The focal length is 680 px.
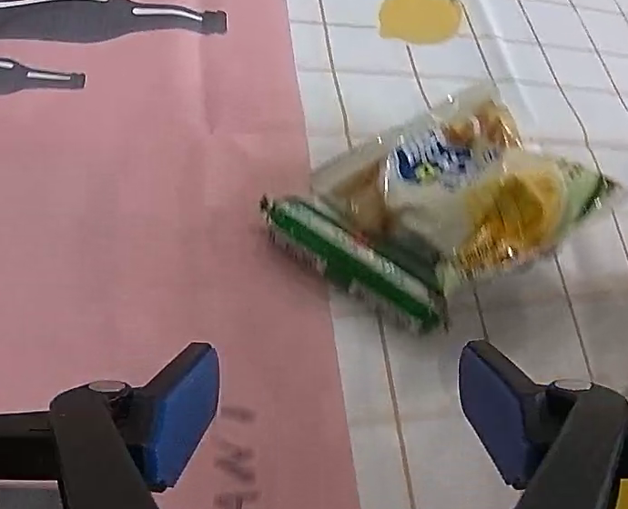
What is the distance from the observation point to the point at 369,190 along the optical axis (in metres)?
0.306

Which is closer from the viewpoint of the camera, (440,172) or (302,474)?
(302,474)

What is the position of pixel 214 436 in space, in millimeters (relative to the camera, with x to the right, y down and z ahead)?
(-39, 72, 258)

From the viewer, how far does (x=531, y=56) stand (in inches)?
16.21

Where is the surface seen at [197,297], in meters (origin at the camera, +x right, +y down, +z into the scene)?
(-0.050, 0.019, 0.286)

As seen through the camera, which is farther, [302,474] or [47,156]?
[47,156]

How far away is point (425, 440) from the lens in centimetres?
27.4

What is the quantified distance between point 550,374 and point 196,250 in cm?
17.1

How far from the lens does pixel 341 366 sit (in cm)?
28.4

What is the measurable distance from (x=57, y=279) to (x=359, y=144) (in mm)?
154

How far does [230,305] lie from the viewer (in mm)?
287

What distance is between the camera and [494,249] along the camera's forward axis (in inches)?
10.88

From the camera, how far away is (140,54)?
346 millimetres

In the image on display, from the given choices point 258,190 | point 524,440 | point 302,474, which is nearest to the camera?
point 524,440

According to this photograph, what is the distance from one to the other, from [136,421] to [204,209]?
210 mm

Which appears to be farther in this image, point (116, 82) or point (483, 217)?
point (116, 82)

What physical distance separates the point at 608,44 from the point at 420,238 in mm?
269

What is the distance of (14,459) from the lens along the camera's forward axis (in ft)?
0.293

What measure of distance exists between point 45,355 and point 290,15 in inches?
9.46

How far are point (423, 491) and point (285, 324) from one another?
91 millimetres

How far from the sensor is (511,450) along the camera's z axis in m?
0.110

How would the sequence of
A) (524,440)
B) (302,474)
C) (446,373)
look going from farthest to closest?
(446,373) > (302,474) > (524,440)

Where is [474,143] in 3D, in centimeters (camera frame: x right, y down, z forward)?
(7.4, -5.1, 30.6)
